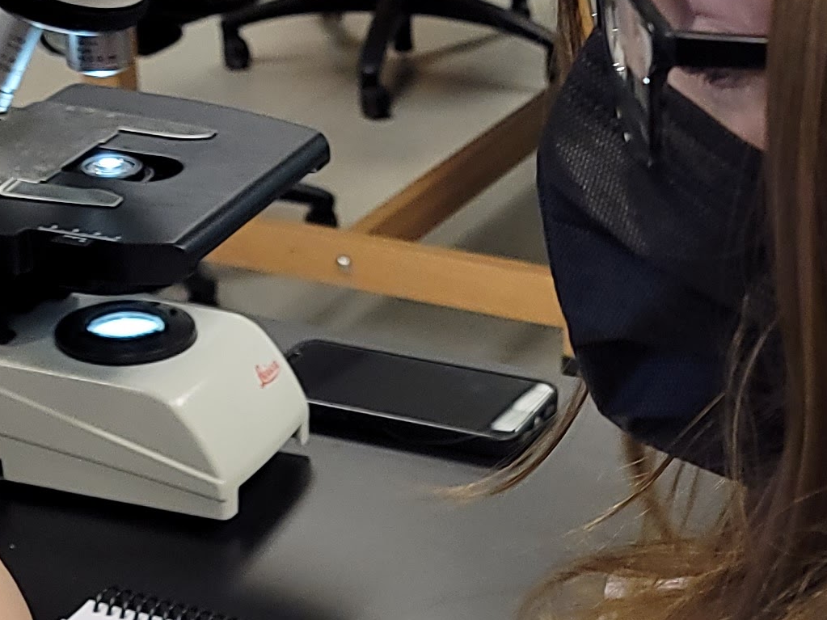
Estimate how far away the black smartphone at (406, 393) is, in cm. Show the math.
Edges: (286, 362), (556, 408)
Real size across the line of sight ≈ 16.5 cm
Size in pixels = √((556 - 286)² + (408 - 362)²) = 274 px
Focal length ≈ 2110 px
Depth = focal length · real size / size in pixels = 2110 · 16.5 / 274 = 127.1 cm
